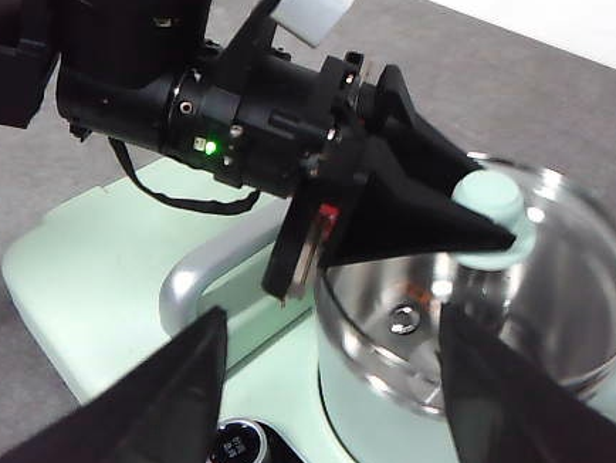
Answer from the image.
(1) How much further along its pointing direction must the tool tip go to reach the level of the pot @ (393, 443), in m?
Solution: The pot @ (393, 443): 0.130 m.
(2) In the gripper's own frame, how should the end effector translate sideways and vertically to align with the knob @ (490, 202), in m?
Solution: The gripper should go 0.070 m to the right and 0.043 m down.
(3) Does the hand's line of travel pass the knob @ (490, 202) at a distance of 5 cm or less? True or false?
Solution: False
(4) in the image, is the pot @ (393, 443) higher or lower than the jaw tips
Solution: In the image, the pot @ (393, 443) appears lower than the jaw tips.
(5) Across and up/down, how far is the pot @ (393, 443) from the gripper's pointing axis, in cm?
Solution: The alignment correction needed for the pot @ (393, 443) in the end effector's frame is 2.9 cm to the right and 15.5 cm down.
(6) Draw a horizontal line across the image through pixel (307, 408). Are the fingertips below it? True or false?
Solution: False.
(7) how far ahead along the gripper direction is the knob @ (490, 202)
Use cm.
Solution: 15.5 cm from the fingertips.
